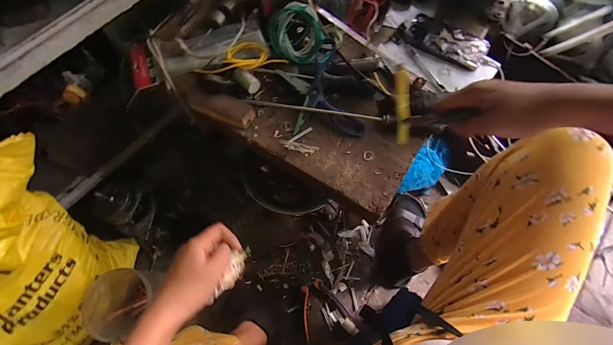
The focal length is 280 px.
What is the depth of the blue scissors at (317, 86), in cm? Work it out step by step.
Edge pixels: (327, 38), (360, 136)
Physical span across the line of sight ~ 20.2 cm
Apparent span = sqrt((360 - 327)**2 + (136 - 38)**2) = 103 px
Depth = focal length * physical span / apparent span = 280 * 20.2 / 103 = 54.9 cm
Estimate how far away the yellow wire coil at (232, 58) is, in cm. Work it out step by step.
Edge pixels: (194, 70), (288, 62)
Physical span across the line of sight ~ 18.7 cm
Apparent span = sqrt((288 - 194)**2 + (70 - 62)**2) = 94 px
Depth = focal length * physical span / apparent span = 280 * 18.7 / 94 = 55.7 cm
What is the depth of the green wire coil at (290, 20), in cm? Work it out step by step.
Edge pixels: (297, 1), (297, 64)
Physical span across the line of sight ~ 12.5 cm
Apparent span = 64 - 1 = 63 px
Depth = focal length * physical span / apparent span = 280 * 12.5 / 63 = 55.6 cm
